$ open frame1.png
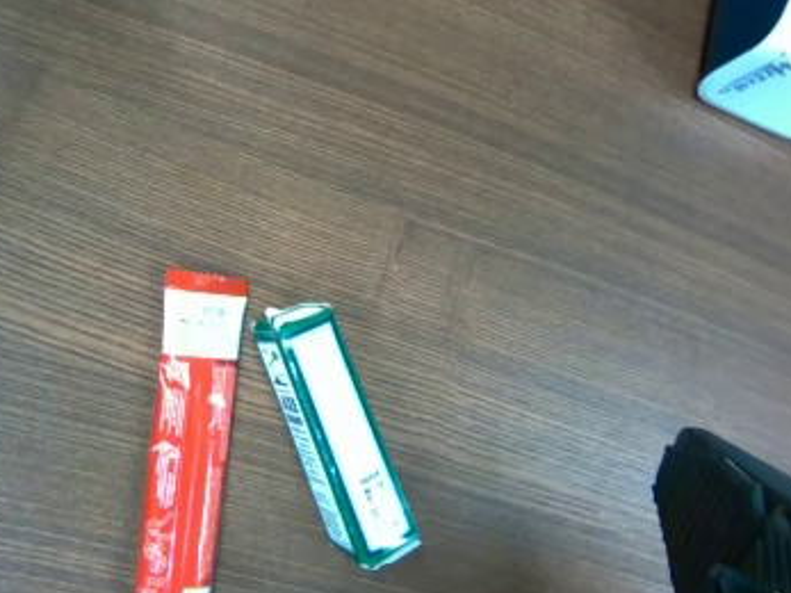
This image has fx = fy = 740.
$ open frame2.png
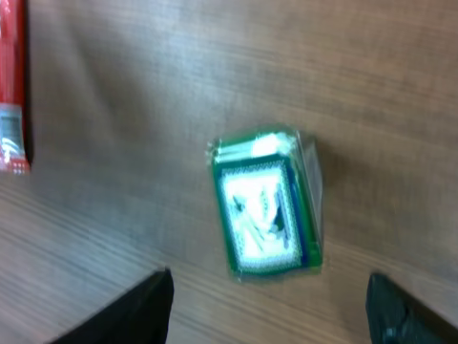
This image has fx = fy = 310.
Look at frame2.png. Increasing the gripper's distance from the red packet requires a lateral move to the right.
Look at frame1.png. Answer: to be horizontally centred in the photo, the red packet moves right.
